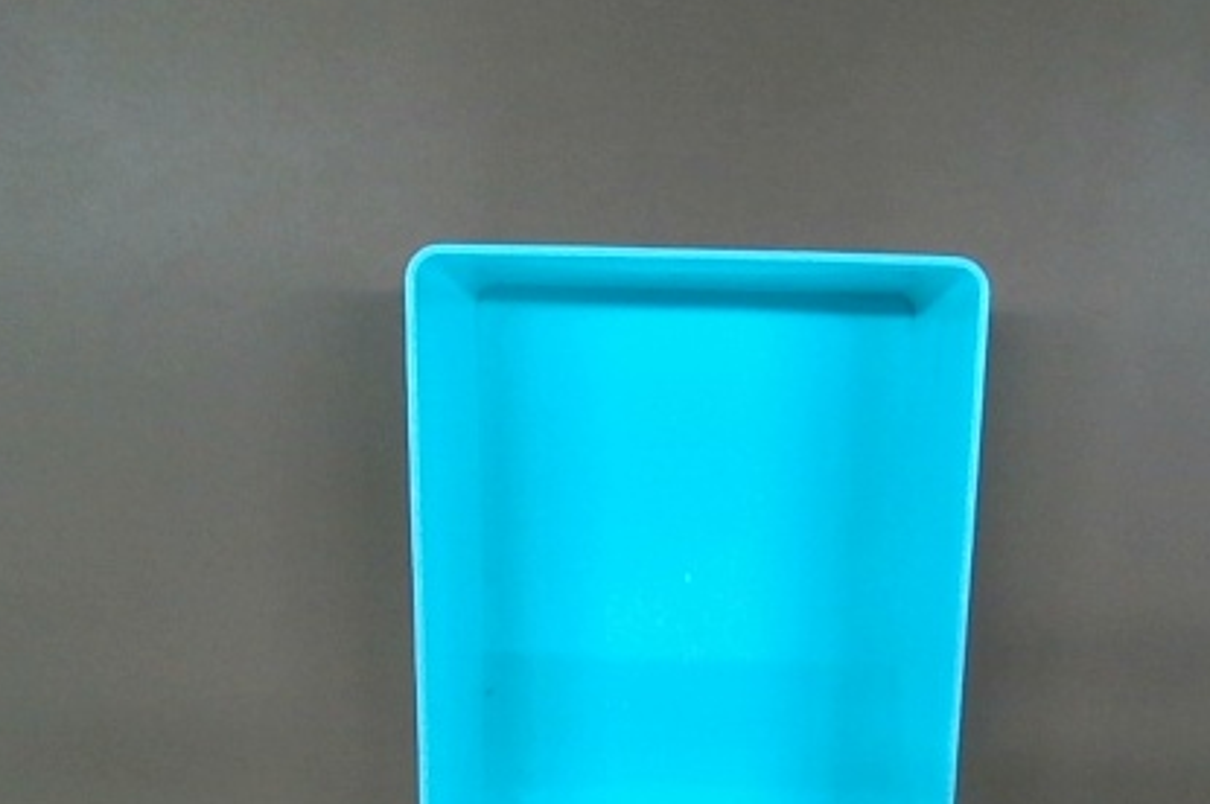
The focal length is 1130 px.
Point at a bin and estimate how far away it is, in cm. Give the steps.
Position in the image: (695, 263)
Endpoints: (416, 602), (970, 610)
Apparent span = sqrt((970 - 416)^2 + (610 - 602)^2) = 554 px
Actual span: about 23.6 cm
Depth = focal length * actual span / apparent span = 1130 * 23.6 / 554 = 48.1 cm
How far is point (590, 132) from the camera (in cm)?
54.2
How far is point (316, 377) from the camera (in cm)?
56.2
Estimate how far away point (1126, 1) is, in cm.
53.4
